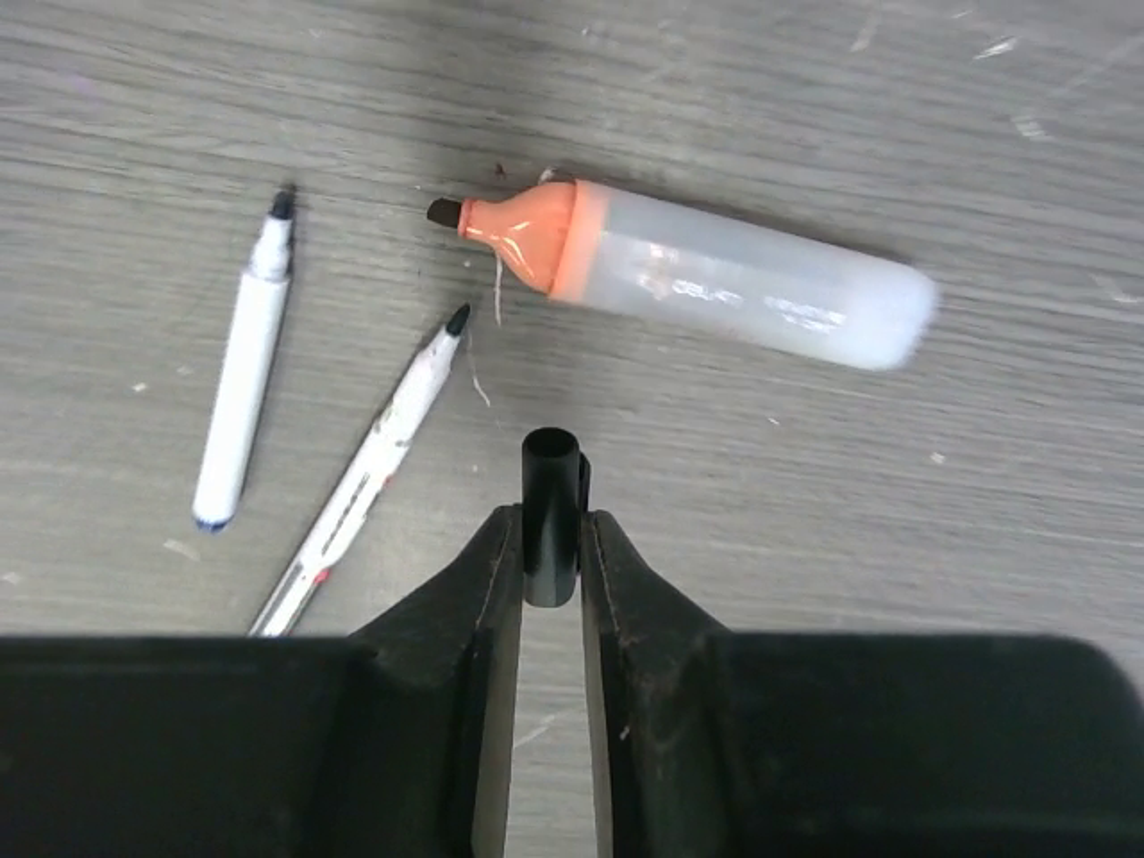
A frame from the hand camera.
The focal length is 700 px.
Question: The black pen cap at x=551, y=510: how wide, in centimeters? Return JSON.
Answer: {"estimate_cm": 1.2}

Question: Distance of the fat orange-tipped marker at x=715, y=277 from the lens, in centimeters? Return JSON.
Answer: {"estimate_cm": 13.6}

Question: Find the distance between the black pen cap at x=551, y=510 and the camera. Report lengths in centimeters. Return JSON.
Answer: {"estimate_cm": 13.6}

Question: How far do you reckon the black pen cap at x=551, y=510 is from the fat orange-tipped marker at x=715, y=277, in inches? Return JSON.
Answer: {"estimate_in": 2.2}

